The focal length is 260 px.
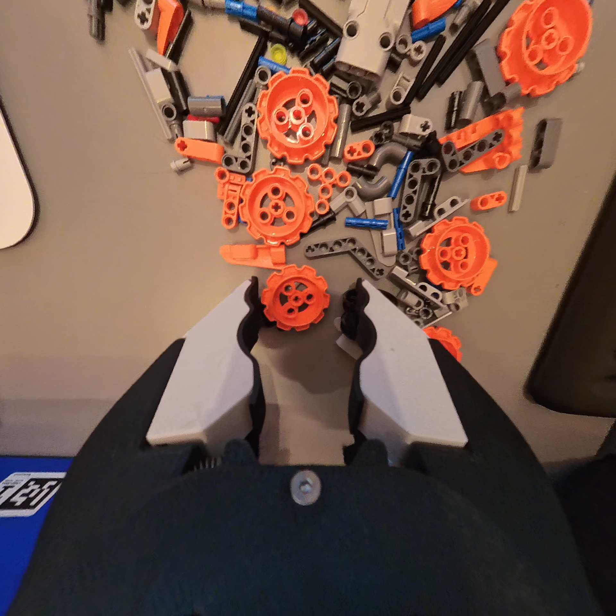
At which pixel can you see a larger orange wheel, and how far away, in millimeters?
(276,206), 140 millimeters

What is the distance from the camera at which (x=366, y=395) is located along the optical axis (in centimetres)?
7.1

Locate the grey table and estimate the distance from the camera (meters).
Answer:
(83, 233), 0.149 meters

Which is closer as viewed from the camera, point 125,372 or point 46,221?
point 46,221

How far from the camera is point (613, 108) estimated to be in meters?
0.137

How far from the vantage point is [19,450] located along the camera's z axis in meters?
0.191

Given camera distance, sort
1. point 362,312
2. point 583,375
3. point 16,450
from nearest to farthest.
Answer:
point 362,312 → point 583,375 → point 16,450

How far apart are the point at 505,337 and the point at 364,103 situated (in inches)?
6.53

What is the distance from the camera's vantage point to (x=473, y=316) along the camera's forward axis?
0.169m

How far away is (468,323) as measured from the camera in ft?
0.559

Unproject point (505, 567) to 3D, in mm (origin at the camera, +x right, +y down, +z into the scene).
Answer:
(31, 40, 40)

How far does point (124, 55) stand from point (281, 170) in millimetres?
93

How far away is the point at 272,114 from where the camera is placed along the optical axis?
0.130 m

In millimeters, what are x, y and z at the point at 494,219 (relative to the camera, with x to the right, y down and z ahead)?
(110, -52, 152)

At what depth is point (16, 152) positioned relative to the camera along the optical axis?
134 millimetres

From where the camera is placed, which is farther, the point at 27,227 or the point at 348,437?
the point at 348,437

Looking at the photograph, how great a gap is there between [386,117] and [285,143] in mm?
55

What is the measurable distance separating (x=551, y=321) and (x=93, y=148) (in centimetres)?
29.2

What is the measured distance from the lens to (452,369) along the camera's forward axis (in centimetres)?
7.9

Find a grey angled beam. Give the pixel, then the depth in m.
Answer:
[350, 246], 0.152 m
